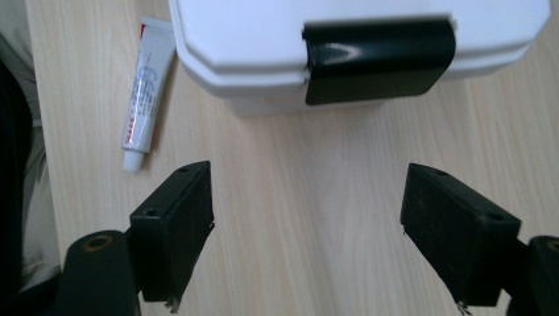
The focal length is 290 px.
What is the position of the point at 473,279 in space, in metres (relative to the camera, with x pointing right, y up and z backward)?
(0.047, -0.030, -0.069)

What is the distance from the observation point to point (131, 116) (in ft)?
0.76

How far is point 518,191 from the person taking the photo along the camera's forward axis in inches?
11.38

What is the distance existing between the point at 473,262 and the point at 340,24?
0.328 feet

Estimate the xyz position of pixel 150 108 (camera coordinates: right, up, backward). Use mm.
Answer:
(-106, 41, -237)

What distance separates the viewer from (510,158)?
290 millimetres

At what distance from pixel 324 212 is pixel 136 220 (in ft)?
0.72

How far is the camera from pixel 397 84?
0.450 feet

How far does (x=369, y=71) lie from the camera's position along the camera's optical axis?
125 millimetres

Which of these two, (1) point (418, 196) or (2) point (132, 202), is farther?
(2) point (132, 202)

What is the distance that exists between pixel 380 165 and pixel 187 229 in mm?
232

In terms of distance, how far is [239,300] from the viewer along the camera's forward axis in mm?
254

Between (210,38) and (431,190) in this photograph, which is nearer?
(431,190)

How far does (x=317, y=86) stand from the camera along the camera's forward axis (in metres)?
0.13

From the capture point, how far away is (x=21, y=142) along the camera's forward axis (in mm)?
305

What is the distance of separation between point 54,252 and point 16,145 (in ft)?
0.40

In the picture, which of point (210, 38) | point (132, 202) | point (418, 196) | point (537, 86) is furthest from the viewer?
point (537, 86)

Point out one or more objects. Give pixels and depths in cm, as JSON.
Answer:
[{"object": "tube", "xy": [144, 91], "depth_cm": 23.7}]
